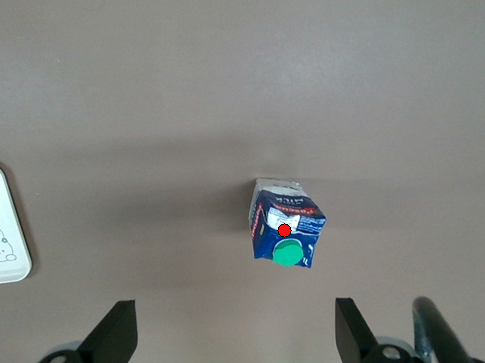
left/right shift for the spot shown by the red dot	Right by 0.04 m.
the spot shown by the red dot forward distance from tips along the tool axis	0.20 m.
